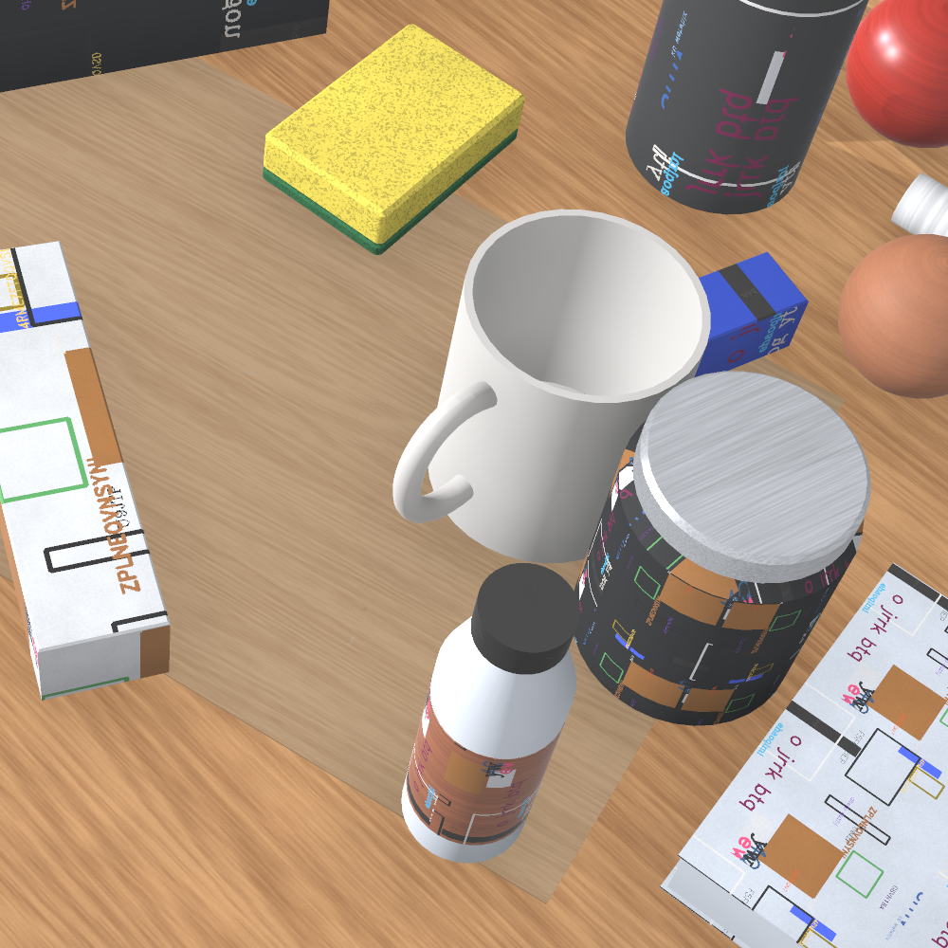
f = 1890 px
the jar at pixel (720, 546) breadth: 8.1 centimetres
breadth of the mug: 7.5 centimetres
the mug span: 13.2 centimetres
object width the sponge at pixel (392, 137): 6.9 centimetres
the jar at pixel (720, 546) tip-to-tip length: 13.0 centimetres
